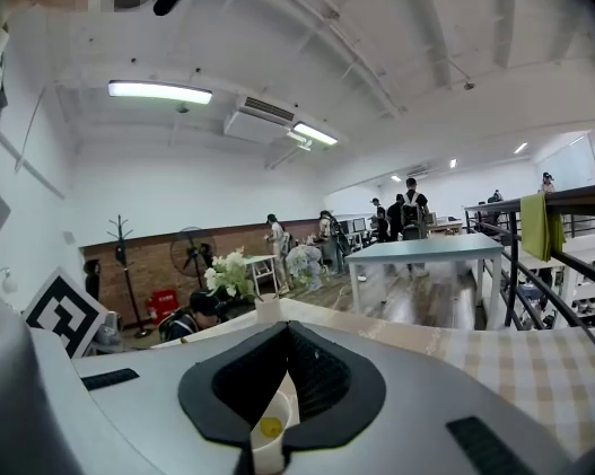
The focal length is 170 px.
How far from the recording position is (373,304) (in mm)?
1928

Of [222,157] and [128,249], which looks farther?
[222,157]

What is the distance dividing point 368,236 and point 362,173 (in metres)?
2.759

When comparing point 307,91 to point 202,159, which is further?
point 202,159

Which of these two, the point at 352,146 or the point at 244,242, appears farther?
the point at 352,146

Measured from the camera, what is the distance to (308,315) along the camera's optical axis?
560mm

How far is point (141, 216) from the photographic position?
210.1cm

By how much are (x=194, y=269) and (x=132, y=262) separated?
1.026m

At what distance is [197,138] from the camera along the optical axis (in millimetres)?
2585

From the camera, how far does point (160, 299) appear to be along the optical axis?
2.048m

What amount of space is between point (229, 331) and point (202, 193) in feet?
9.859

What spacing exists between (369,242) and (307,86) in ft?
17.796

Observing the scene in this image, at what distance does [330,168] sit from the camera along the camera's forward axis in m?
4.724

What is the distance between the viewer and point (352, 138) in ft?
13.188

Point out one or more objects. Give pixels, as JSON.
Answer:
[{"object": "yellow bowl", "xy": [265, 425]}, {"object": "cup", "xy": [256, 451]}]

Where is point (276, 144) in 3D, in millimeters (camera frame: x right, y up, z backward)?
(-494, 2240, -3793)

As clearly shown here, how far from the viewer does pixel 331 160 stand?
464.0 cm

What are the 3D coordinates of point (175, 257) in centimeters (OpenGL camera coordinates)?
(-195.1, -32.6, -233.6)
